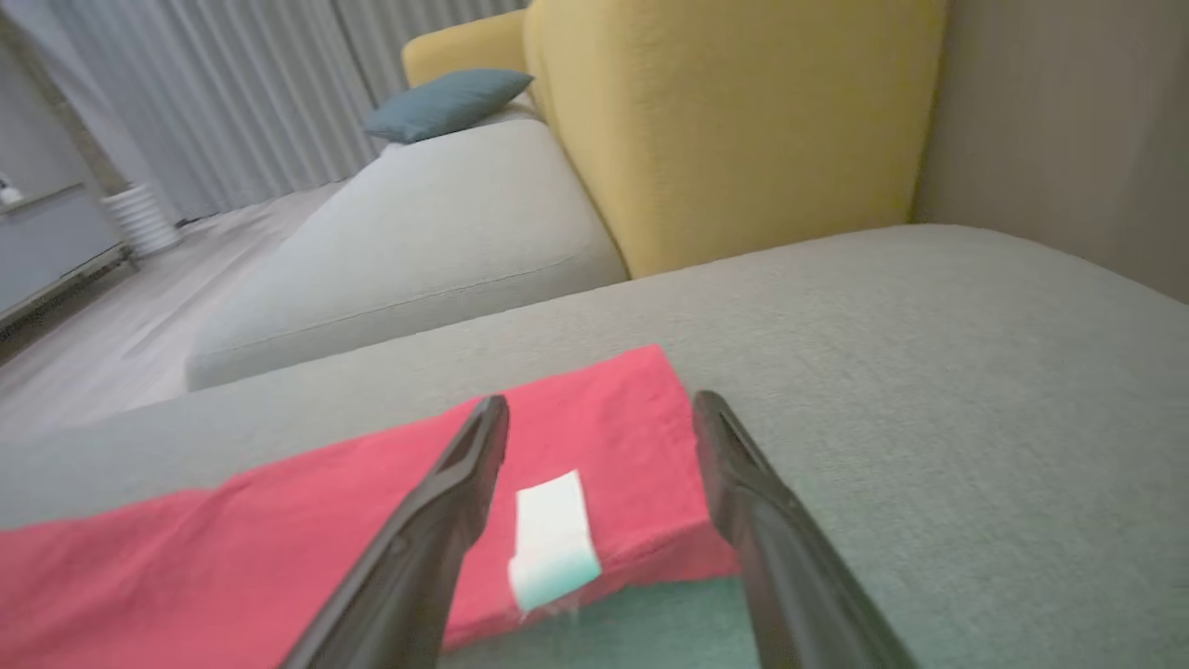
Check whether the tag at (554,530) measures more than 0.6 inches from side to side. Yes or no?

yes

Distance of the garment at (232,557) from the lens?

about 7.0 inches

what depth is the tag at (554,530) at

about 6.3 inches

